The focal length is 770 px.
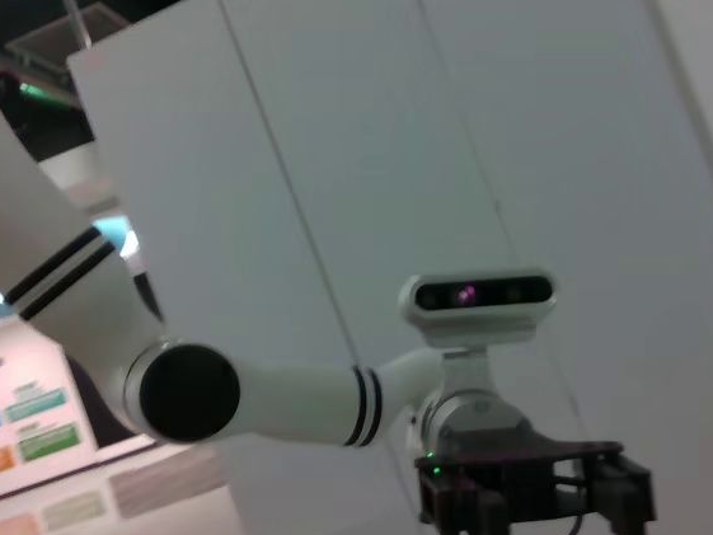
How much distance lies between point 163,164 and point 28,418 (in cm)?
402.7

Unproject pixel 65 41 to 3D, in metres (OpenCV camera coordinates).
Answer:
(-1.429, -1.115, 3.857)

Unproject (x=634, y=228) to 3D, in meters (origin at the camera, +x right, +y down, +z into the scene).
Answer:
(0.446, -0.063, 1.223)

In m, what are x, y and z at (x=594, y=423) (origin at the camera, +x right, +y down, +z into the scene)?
(0.393, 0.259, 1.270)

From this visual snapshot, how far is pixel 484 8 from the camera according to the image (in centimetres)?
127.0

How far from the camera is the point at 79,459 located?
4.825 meters

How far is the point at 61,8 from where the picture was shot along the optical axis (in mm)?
3647

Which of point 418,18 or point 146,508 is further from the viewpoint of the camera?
point 146,508

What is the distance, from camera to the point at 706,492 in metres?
1.233

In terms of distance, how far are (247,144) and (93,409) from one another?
383.3cm

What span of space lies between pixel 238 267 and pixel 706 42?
2.789 feet

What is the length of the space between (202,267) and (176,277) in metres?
0.059

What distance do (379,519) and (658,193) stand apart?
74.6 centimetres

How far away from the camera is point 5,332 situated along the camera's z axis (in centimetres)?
493.2

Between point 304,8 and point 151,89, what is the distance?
0.328m

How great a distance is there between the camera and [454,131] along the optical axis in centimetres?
129.4

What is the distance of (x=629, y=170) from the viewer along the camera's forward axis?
1.220m

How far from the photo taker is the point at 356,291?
1360mm

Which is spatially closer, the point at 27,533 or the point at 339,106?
the point at 339,106

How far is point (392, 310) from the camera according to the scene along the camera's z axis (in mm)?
1346

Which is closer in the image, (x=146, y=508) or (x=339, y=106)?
(x=339, y=106)
